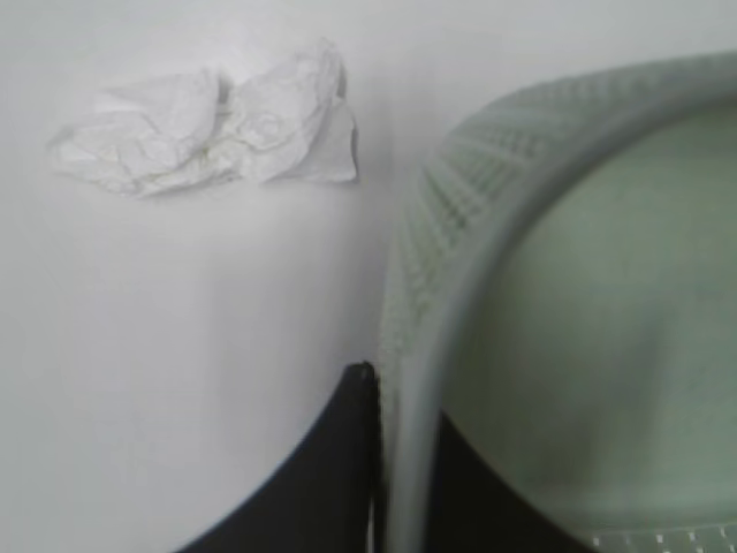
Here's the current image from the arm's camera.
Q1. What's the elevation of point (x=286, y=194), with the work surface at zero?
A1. approximately 0 millimeters

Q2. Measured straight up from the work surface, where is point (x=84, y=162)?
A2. approximately 19 millimeters

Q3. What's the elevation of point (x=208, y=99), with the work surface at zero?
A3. approximately 18 millimeters

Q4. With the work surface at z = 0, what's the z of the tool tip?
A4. approximately 98 millimeters

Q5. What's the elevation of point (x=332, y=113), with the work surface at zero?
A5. approximately 22 millimeters

